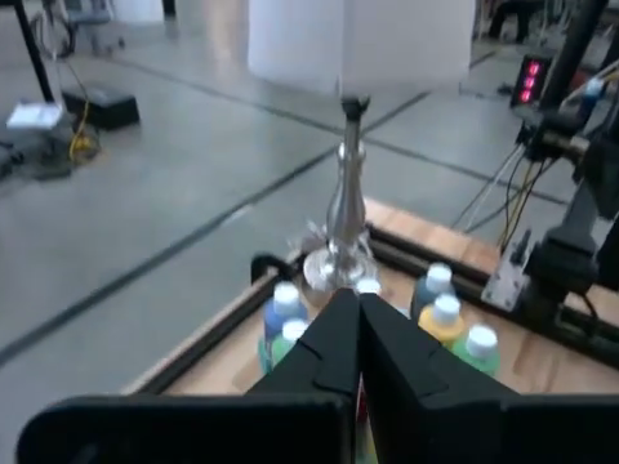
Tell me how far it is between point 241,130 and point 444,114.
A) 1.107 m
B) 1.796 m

B

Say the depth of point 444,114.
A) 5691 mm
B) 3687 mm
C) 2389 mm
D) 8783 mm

B

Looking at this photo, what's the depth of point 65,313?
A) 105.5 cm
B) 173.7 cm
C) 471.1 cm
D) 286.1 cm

B

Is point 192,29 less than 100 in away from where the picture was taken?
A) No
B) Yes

A

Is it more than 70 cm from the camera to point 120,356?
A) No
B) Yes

B

